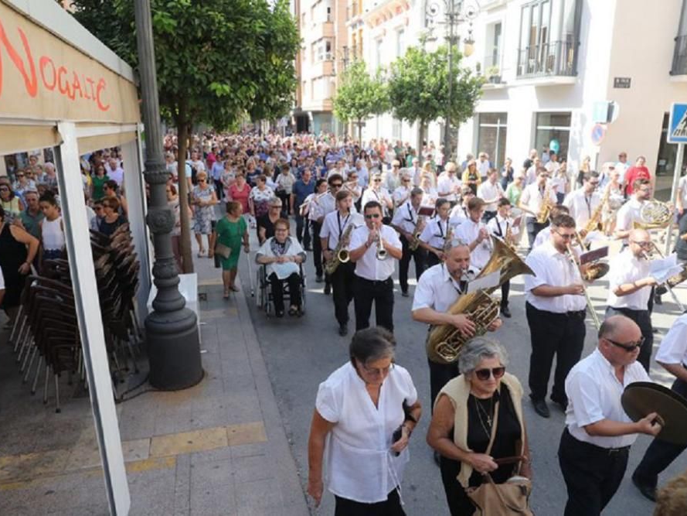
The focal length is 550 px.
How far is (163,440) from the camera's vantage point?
16.1 ft

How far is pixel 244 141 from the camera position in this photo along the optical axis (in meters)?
36.0

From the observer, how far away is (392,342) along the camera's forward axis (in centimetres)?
306

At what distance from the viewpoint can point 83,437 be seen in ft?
16.5

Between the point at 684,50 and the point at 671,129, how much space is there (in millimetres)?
9613

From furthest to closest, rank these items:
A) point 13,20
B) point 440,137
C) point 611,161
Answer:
point 440,137 → point 611,161 → point 13,20

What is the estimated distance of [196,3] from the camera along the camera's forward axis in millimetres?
6680

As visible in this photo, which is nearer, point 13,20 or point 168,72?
point 13,20

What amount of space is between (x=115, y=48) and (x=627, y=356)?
6570 mm

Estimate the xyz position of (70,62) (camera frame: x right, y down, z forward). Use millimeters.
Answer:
(-1835, -1315, 3685)

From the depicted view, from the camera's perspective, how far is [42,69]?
2.96 meters

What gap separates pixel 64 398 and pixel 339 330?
3.43 m

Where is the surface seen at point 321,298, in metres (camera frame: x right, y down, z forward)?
(-0.36, 0.67, 9.13)

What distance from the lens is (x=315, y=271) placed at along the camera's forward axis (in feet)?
34.5

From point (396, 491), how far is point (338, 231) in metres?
4.82

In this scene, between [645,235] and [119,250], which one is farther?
[119,250]

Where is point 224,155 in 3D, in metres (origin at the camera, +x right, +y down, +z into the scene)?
(-5.48, -4.73, 25.24)

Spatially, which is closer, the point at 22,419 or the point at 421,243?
the point at 22,419

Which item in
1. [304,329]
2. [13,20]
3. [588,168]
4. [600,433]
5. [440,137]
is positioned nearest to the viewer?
[13,20]

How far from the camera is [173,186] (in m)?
10.8

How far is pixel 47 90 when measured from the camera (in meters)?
2.99

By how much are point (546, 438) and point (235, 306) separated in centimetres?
518

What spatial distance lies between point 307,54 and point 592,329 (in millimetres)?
56397
